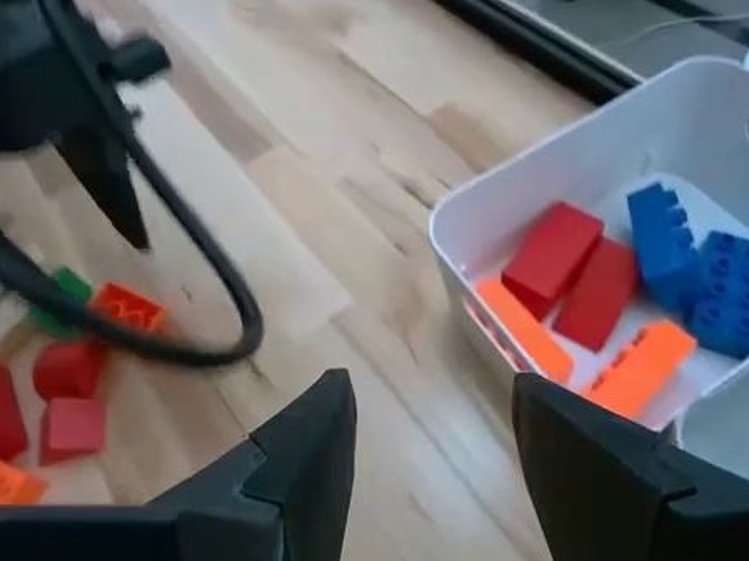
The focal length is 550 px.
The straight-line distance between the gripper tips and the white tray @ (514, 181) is 8 inches.
